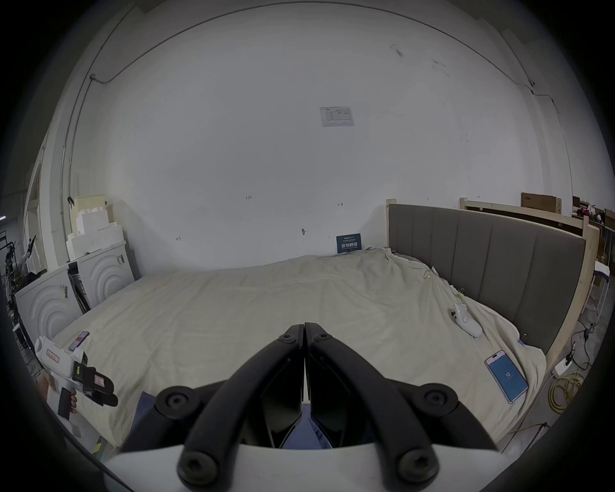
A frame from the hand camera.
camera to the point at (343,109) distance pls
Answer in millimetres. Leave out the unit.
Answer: 1013
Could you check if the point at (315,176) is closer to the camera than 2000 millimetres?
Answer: yep
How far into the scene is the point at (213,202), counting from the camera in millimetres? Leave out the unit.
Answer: 1135
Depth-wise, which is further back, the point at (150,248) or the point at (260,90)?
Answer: point at (150,248)
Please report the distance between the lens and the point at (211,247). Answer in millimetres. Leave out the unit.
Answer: 1205
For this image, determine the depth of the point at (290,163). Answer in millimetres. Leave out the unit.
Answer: 1102
